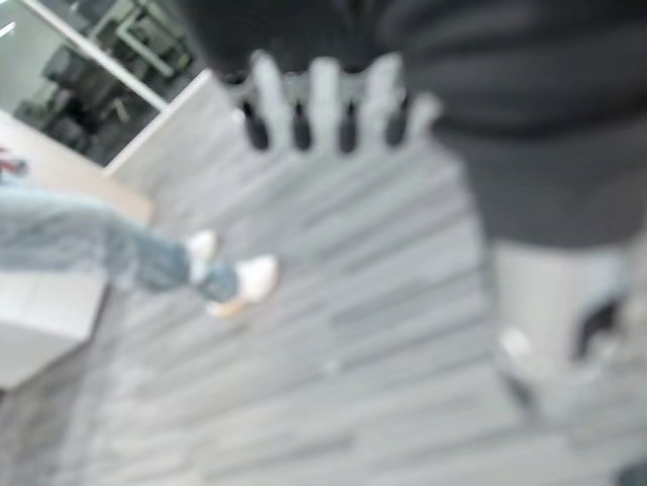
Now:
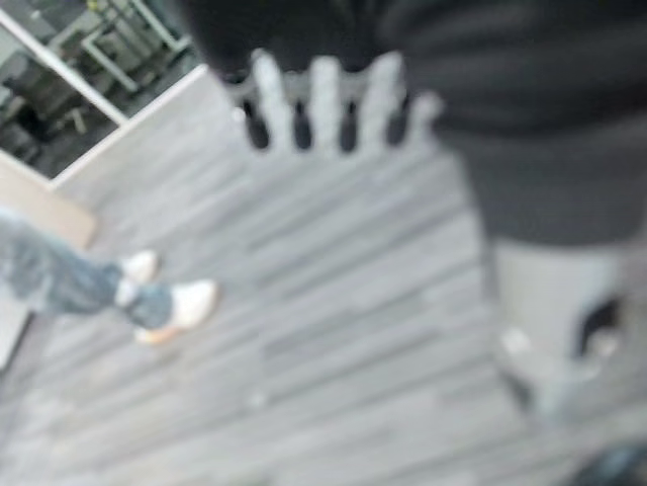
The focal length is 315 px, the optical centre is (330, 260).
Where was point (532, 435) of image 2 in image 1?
[619, 396]
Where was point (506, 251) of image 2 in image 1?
on the gripper
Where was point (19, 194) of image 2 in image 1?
[85, 183]
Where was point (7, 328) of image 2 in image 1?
[87, 306]
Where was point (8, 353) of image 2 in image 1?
[90, 327]
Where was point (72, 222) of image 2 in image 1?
[133, 207]
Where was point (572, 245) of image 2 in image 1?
on the gripper
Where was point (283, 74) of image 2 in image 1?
on the gripper
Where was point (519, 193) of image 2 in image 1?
on the gripper
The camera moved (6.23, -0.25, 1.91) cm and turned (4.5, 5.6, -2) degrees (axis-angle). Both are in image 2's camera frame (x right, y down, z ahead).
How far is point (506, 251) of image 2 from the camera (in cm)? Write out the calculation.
In image 1: it moves with the camera, so can't triangulate
Estimated depth ≈ 10.0 cm
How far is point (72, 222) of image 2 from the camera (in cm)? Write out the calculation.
In image 1: (133, 207)
Lens distortion: small
With the camera's turn undone = (133, 207) rotated by (-4.5, -5.6, 2) degrees = (92, 222)
Parallax in x = 92 − 72 = 20 px
Pixels from centre = 92 − 330 = -238 px
Depth = (focal length × move right − pixels from centre × move ahead) ÷ parallax = (315 × 6.23 − (-238) × 1.91) ÷ 20 = (1962.45 − (-454.58)) ÷ 20 = 2417.03 ÷ 20 = 120.9 cm
